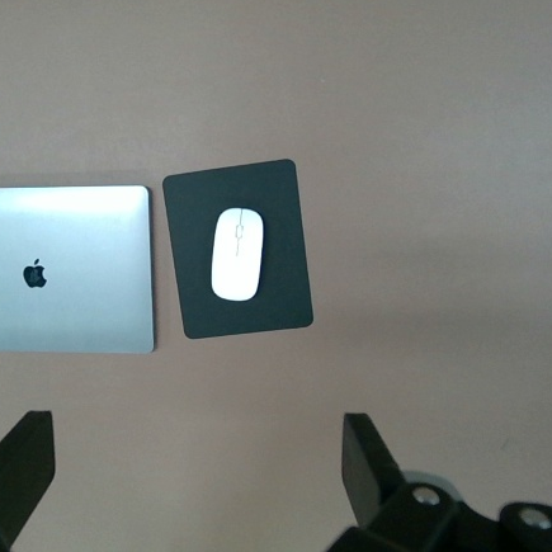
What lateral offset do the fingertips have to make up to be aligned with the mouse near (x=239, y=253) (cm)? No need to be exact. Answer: 2 centimeters to the right, roughly.
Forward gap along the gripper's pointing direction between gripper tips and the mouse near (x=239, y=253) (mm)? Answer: 429 millimeters along the approach axis.
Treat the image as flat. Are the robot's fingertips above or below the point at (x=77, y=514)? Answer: The robot's fingertips appear above the point at (x=77, y=514) in the image.
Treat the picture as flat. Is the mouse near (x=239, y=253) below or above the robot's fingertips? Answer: The mouse near (x=239, y=253) appears above the robot's fingertips in the picture.
